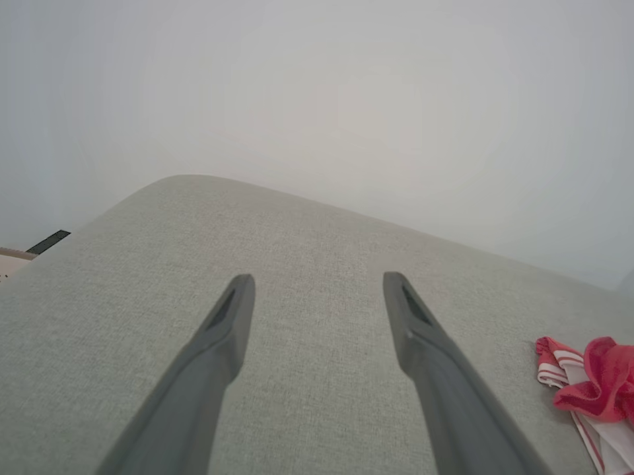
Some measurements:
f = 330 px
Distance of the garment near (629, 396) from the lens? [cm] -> 23.6 centimetres
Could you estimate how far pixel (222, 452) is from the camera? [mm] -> 200 millimetres
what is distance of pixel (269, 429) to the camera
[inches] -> 8.5 inches
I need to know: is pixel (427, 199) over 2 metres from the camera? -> no
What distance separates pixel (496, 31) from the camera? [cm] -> 51.3 centimetres
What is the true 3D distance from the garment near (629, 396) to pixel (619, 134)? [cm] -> 57.3 centimetres
